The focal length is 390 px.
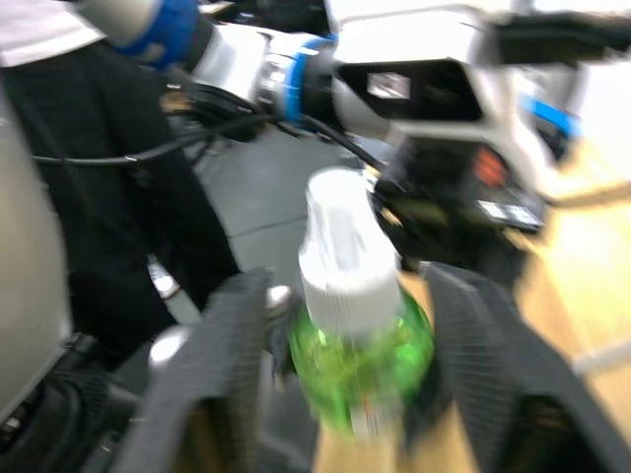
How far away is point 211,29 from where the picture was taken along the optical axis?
259 millimetres

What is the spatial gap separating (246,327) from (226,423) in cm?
1.7

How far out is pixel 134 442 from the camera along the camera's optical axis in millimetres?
56

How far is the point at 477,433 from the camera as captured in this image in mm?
70

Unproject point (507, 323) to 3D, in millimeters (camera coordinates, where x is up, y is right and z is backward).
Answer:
(-15, 35, -71)

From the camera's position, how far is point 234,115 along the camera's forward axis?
27.5 centimetres

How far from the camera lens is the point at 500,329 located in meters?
0.07

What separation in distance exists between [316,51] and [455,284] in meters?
0.23

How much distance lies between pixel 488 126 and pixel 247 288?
102 mm

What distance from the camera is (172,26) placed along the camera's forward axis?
0.773ft

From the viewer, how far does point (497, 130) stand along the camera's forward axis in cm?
13.5

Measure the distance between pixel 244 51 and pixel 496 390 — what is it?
270 mm

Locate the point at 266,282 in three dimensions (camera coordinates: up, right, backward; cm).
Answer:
(-1.0, -1.2, -9.0)

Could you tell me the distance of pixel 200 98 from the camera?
0.878 feet

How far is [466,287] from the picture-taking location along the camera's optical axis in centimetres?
7.9

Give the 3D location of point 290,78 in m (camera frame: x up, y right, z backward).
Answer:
(0.114, -0.018, -0.265)

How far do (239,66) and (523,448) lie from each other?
0.27 meters
